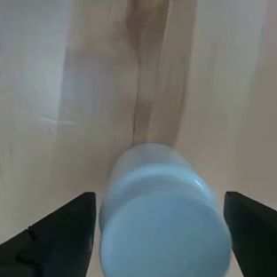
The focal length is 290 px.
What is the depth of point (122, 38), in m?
0.13
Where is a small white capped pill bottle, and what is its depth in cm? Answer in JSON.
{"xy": [163, 226], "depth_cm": 7.7}
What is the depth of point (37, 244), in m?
0.07
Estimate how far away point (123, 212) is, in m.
0.08
